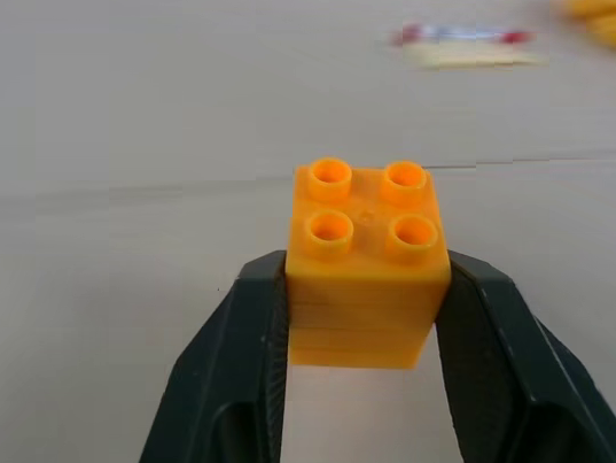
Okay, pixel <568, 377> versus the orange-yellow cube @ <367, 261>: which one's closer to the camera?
Pixel <568, 377> is closest.

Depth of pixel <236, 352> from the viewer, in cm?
I'd say 6.4 cm.

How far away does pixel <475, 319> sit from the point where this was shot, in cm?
The camera is 7.2 cm from pixel <475, 319>.

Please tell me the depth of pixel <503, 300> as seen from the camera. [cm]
Roughly 7.0 cm from the viewpoint.

